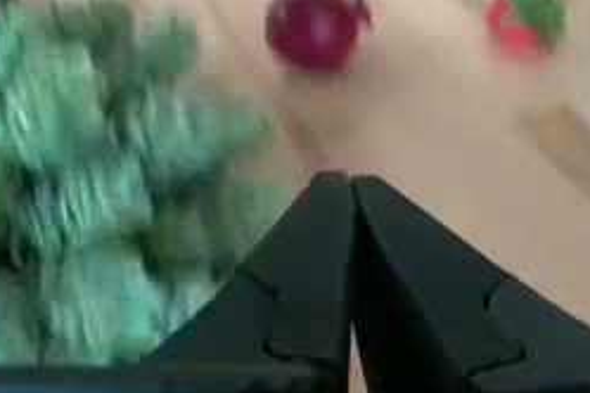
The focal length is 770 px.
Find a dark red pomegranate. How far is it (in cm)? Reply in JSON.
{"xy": [316, 13], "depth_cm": 40.0}
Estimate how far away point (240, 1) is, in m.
0.503
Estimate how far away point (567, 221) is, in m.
0.317
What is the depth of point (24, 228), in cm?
17.3
